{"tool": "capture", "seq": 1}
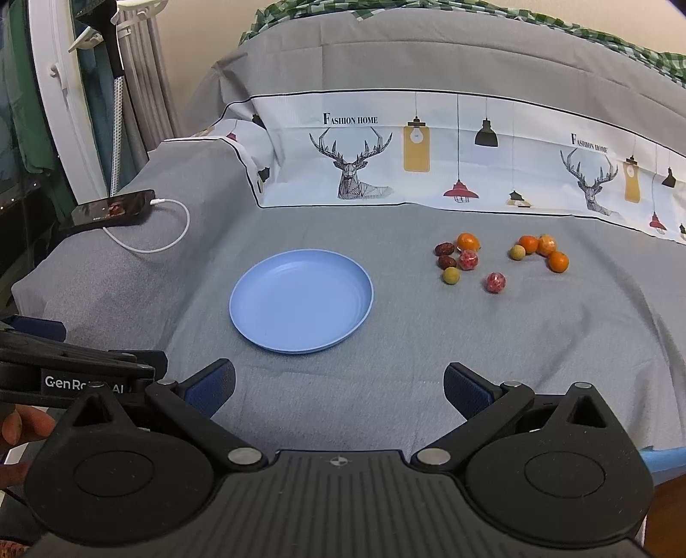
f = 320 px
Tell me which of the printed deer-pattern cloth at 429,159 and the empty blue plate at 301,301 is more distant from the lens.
the printed deer-pattern cloth

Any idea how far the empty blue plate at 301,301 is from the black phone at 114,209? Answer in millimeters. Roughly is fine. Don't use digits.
three hundred twenty millimetres

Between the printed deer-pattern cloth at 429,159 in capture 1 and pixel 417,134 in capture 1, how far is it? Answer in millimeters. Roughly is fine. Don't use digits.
sixty-six millimetres

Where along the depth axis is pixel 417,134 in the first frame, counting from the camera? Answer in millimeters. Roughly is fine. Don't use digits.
six hundred seventy-five millimetres

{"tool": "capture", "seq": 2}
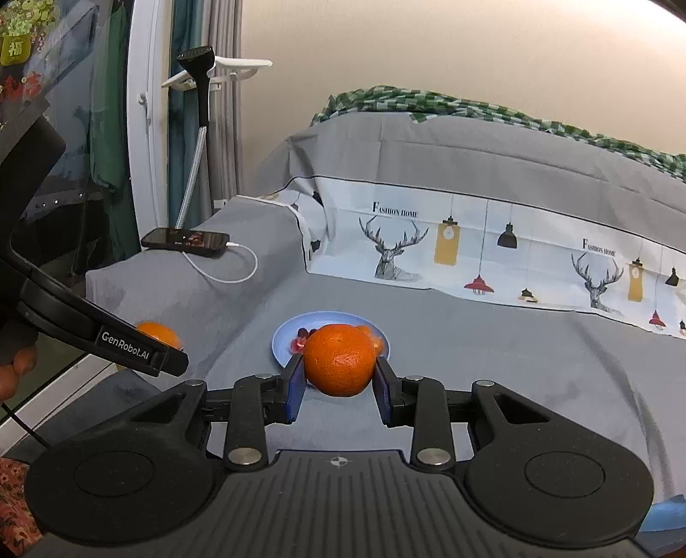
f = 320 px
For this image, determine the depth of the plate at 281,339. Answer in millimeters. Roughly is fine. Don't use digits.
five hundred sixty millimetres

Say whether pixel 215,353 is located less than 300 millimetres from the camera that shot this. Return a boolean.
false

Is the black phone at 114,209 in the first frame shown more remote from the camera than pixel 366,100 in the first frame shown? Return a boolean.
false

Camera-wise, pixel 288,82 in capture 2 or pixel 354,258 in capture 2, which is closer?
pixel 354,258 in capture 2

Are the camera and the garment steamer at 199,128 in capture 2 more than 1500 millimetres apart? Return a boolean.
false

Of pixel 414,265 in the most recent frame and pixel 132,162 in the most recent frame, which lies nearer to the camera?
pixel 414,265 in the most recent frame

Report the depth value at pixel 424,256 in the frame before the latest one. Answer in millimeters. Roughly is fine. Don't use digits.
five hundred twenty-seven millimetres

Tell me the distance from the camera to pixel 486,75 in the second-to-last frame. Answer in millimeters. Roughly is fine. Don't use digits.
five hundred sixty-eight millimetres

